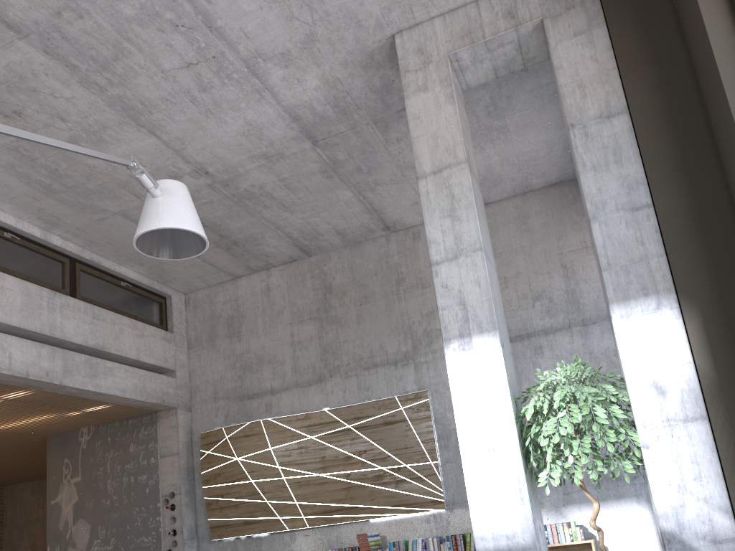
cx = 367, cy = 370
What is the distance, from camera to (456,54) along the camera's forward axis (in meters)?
4.99

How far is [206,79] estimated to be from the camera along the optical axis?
17.9ft

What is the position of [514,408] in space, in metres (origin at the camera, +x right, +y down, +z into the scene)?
(1.02, 0.27, 4.36)

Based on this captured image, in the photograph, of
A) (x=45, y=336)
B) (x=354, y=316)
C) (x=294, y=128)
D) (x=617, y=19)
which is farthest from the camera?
(x=354, y=316)

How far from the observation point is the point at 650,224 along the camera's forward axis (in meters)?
4.16

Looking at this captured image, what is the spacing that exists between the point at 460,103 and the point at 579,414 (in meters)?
2.69

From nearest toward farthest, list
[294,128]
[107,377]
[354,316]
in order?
1. [294,128]
2. [107,377]
3. [354,316]

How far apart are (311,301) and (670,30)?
566 cm

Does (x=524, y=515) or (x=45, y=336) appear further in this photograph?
(x=45, y=336)

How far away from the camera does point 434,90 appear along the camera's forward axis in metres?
4.96

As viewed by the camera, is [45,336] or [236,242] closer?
[45,336]

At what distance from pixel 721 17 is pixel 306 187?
4.56 metres

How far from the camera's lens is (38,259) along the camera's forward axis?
7.49m

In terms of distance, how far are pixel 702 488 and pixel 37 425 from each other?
28.5 feet

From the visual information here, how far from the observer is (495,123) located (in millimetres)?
6578

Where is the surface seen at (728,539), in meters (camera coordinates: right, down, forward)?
(2.10, 0.99, 3.67)

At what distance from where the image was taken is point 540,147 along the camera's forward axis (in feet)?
23.4

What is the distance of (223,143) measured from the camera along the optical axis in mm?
6342

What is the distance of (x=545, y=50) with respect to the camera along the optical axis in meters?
5.07

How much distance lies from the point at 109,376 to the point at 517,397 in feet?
18.5

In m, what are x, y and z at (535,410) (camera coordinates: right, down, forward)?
(1.16, 0.27, 4.35)

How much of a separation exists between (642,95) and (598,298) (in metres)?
3.46

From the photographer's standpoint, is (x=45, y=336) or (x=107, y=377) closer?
(x=45, y=336)
